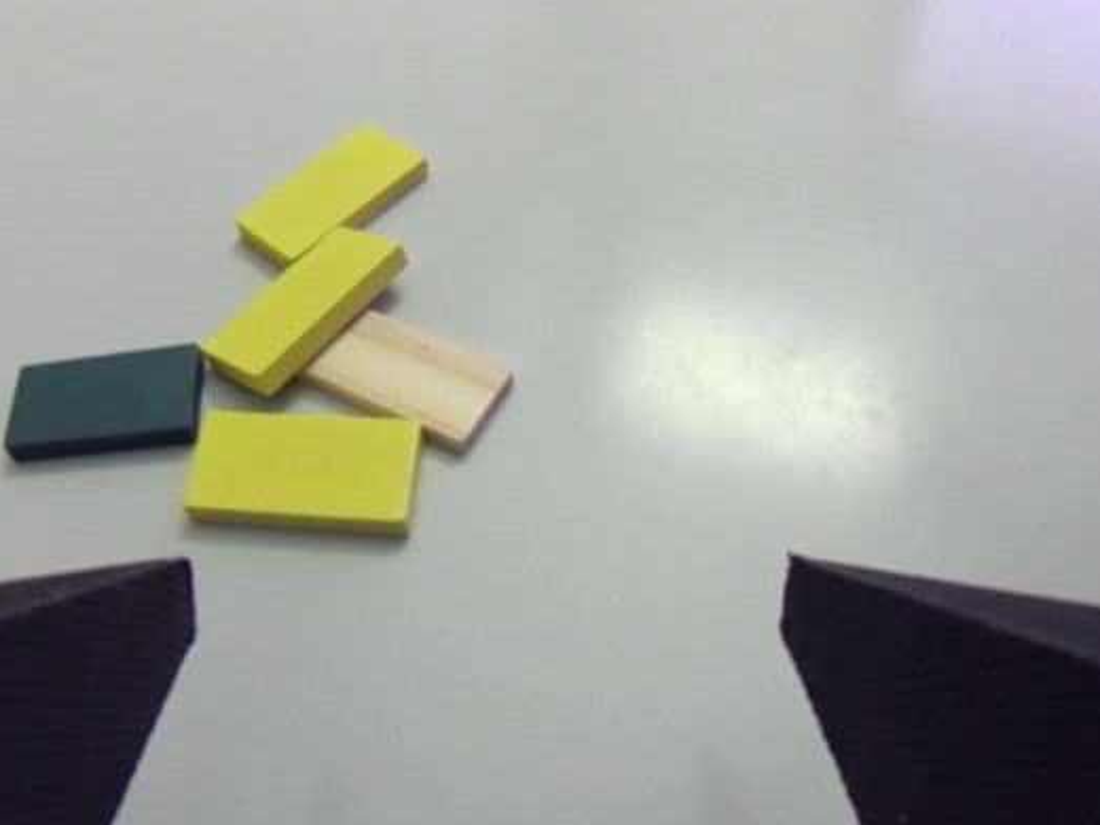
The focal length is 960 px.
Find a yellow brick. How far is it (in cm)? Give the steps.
Position in the image: (312, 301)
Edge pixels: (229, 377), (379, 240)
Size in the image = √((379 − 229)² + (377 − 240)²) = 203 px
Actual size ≈ 4.2 cm
Distance from the camera = focal length × actual size ÷ size in the image = 960 × 4.2 ÷ 203 = 19.9 cm
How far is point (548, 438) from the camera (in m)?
0.176
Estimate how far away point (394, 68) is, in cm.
25.2
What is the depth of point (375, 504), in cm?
16.5
